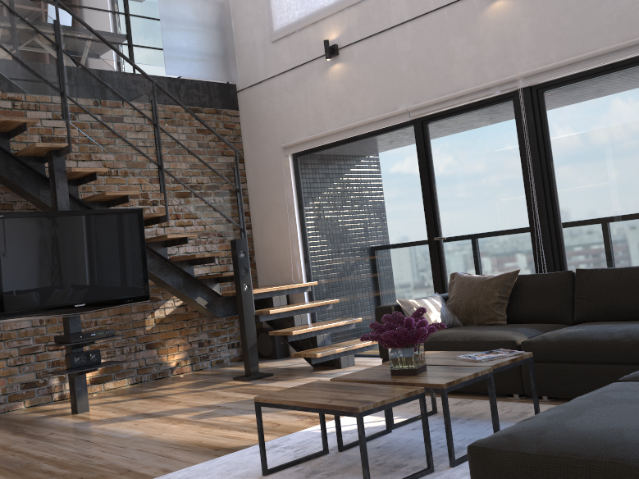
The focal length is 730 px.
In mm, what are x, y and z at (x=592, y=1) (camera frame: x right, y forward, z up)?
(1879, 5084, 1643)

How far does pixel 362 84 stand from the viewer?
6.59 meters

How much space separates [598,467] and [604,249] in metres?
3.61

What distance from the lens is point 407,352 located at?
3411 millimetres

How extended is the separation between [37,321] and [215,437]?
8.67 feet

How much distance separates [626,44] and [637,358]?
223 centimetres

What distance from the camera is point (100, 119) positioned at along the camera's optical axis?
18.3ft

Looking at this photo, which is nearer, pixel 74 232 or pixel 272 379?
pixel 74 232

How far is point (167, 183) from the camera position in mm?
5953

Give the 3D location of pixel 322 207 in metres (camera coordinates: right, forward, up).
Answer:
(0.03, 7.13, 0.32)

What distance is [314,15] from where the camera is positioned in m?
6.94

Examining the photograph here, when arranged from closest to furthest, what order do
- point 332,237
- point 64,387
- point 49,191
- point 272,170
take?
point 49,191
point 64,387
point 332,237
point 272,170

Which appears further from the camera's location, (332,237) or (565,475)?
(332,237)

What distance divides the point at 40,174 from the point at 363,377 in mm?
3446

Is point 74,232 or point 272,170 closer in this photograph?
point 74,232

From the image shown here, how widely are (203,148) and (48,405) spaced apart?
8.21ft

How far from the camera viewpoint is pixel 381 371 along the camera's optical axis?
3.60m

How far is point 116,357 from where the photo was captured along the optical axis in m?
6.52

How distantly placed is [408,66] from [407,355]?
11.4 ft

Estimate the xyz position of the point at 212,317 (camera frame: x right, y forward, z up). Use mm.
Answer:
(-1001, 6793, -734)

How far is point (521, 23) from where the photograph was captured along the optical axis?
17.9ft

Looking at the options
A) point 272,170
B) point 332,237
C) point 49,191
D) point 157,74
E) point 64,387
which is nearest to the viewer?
point 49,191

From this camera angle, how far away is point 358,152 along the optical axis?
22.2ft
